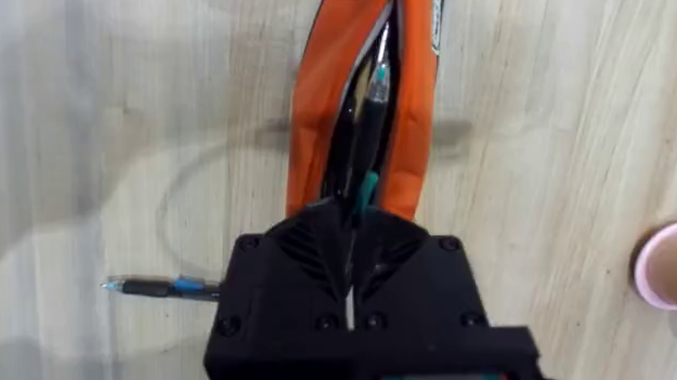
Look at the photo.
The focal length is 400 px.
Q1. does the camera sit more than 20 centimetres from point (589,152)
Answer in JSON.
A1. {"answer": true}

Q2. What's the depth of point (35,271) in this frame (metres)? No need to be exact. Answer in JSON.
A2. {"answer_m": 0.32}

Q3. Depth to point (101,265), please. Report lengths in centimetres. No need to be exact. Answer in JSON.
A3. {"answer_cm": 32}

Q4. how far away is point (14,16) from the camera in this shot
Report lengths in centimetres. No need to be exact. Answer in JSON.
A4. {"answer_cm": 28}

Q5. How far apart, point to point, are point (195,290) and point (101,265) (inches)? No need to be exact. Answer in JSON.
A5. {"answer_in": 3}

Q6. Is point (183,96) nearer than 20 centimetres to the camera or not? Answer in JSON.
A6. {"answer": false}

